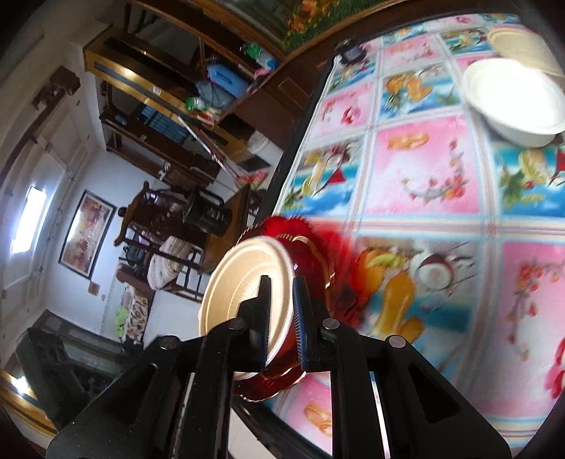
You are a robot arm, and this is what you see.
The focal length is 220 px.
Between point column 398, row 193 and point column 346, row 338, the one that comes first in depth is point column 346, row 338.
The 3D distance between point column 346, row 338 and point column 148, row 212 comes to 1.257 m.
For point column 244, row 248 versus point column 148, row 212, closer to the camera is point column 244, row 248.
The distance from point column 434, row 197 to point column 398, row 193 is 0.039 m.
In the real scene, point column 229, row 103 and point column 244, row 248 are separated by 1.641 m, point to point.
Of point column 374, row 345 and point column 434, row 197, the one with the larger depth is point column 434, row 197.
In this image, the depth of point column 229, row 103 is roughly 1.465 m.
